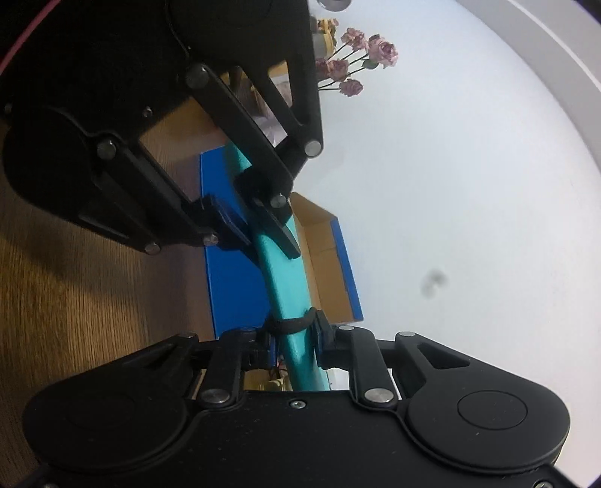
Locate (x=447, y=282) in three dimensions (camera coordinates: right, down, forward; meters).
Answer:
(0.454, 0.101, 0.754)

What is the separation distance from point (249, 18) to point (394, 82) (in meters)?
1.237

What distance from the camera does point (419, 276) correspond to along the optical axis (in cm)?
77.5

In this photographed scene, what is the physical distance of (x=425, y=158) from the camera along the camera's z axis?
0.886 meters

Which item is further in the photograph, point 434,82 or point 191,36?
point 434,82

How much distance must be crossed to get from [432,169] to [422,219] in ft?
0.671

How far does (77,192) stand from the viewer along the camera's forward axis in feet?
0.271

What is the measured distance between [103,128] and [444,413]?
0.126 metres

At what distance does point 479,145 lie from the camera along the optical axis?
0.868 meters

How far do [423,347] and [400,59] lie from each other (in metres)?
1.446

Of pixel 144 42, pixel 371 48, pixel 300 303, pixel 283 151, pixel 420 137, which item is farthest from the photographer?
pixel 420 137

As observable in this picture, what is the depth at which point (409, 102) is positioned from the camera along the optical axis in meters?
0.971

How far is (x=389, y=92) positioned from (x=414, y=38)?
0.583m

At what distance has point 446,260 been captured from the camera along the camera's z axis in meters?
0.775

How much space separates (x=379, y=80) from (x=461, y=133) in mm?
421

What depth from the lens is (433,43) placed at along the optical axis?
1.095 meters

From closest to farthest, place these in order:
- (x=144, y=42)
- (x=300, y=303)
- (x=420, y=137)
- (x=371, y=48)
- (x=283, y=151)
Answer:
(x=144, y=42)
(x=283, y=151)
(x=300, y=303)
(x=371, y=48)
(x=420, y=137)

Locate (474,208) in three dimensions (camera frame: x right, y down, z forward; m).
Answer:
(0.600, -0.135, 0.803)

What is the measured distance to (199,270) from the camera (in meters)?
0.303

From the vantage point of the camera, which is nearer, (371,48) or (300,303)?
(300,303)

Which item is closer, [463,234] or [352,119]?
[463,234]

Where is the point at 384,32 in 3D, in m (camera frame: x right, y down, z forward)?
(0.482, -1.199, 1.152)

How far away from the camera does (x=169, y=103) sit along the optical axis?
7.7 centimetres
